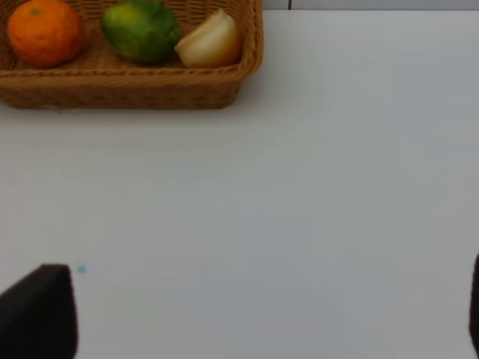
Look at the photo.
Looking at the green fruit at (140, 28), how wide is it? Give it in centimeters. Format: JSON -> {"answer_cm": 7.5}
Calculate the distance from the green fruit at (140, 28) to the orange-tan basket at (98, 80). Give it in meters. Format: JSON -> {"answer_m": 0.082}
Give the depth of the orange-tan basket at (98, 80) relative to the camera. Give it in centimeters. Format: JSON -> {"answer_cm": 48.2}
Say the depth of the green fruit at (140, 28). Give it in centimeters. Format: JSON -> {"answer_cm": 53.4}
